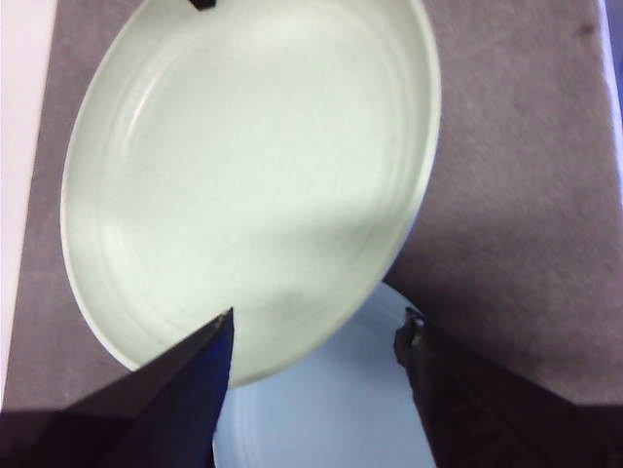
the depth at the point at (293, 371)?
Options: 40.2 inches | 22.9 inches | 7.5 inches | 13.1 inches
13.1 inches
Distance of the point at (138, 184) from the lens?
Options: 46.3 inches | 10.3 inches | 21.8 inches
10.3 inches
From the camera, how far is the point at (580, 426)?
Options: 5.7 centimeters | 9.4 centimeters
5.7 centimeters
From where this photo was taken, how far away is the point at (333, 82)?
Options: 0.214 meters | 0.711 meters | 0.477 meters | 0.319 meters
0.214 meters
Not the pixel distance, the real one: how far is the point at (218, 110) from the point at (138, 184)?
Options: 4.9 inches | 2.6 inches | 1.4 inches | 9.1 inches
2.6 inches
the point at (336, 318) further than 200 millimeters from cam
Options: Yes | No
No
